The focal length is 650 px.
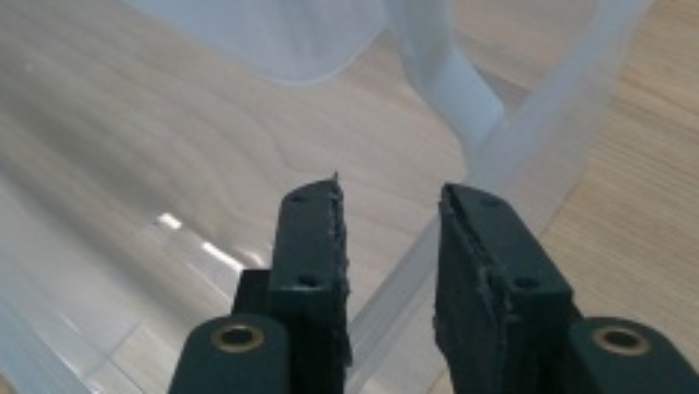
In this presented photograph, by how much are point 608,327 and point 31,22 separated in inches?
12.85

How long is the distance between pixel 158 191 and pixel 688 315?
191mm

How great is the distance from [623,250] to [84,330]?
0.608 ft

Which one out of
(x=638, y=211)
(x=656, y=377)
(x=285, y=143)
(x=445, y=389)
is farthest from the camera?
(x=285, y=143)

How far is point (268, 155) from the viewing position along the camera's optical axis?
25.4 centimetres

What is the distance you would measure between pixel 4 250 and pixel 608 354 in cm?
23.8

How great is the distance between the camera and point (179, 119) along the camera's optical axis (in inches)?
10.64

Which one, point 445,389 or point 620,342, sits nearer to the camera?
point 620,342

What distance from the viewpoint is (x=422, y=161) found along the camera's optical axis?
0.799ft

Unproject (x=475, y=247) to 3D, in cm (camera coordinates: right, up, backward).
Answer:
(1.7, -0.7, -8.7)

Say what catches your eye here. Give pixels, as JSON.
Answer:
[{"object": "lowest tray", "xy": [537, 158]}]

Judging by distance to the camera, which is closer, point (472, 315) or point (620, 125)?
point (472, 315)

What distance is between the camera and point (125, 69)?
11.45 inches

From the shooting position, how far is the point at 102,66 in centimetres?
29.4

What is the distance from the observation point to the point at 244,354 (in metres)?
0.068

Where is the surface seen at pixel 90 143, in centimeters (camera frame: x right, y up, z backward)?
(-11.0, 2.3, -26.9)

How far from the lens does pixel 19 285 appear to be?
0.235m

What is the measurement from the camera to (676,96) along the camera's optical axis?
24.6 cm
